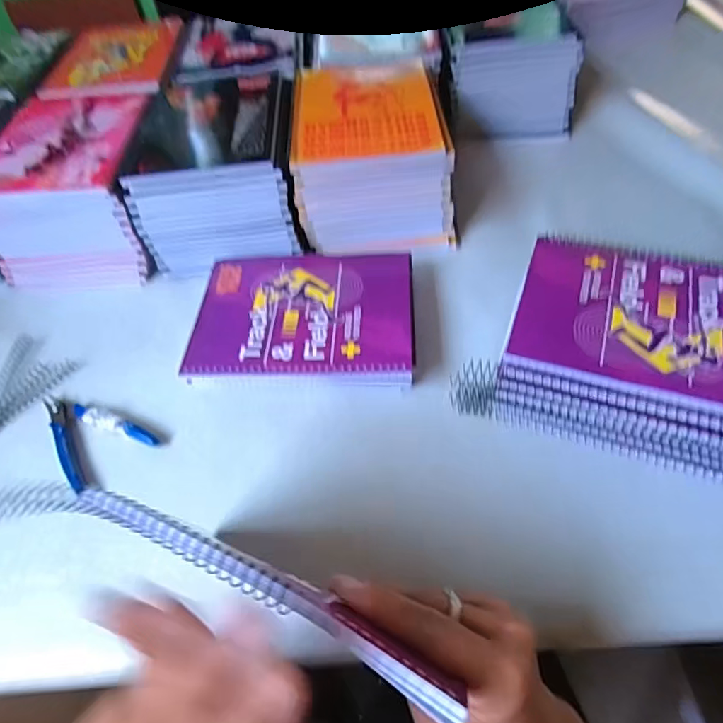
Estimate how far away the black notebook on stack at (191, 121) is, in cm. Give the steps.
Edge pixels: (130, 145), (277, 128)
Actual span ≈ 16.0 cm
Span in the image = √((277 - 130)² + (145 - 128)²) = 148 px
Focal length ≈ 490 px
Depth = focal length · actual span / span in the image = 490 · 16.0 / 148 = 53.0 cm
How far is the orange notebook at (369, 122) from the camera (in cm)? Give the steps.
Edge pixels: (292, 122), (445, 122)
Actual span ≈ 16.4 cm
Span in the image = 445 - 292 = 153 px
Depth = focal length · actual span / span in the image = 490 · 16.4 / 153 = 52.5 cm
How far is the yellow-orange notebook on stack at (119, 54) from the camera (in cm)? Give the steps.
Edge pixels: (37, 95), (183, 25)
Actual span ≈ 21.1 cm
Span in the image = √((183 - 37)² + (95 - 25)²) = 162 px
Depth = focal length · actual span / span in the image = 490 · 21.1 / 162 = 63.8 cm
